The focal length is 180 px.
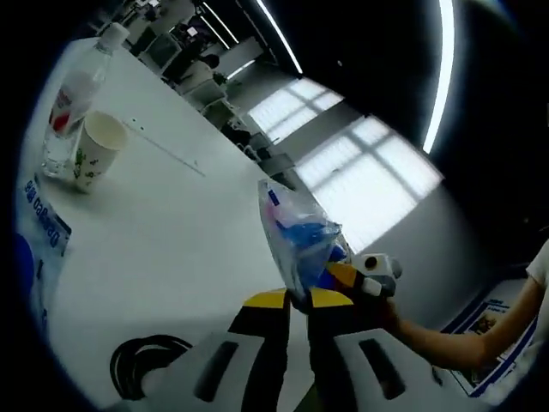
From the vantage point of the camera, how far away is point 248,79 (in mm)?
4543

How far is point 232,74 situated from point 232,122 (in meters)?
3.395

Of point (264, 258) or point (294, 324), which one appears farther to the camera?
point (264, 258)

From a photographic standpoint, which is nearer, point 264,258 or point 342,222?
point 264,258

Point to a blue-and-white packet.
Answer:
(43, 225)

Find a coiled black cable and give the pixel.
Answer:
(137,365)

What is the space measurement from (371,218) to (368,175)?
0.649m

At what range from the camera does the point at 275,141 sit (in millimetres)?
3231

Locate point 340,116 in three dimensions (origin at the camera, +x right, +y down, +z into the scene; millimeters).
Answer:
(889, -1761, 2926)

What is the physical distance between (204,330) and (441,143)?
3153 millimetres

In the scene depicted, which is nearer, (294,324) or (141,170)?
(141,170)

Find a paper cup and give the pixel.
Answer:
(97, 148)

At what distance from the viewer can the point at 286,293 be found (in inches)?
4.15

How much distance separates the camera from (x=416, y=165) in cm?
224.5

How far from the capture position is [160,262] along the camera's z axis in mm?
186

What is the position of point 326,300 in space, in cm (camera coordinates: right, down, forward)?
(1.8, 4.7, 8.8)

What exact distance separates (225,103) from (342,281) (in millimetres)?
3308

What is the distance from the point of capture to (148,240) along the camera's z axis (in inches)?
7.32

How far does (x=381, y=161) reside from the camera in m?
2.458

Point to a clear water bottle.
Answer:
(76, 98)

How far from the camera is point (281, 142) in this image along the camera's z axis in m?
3.175
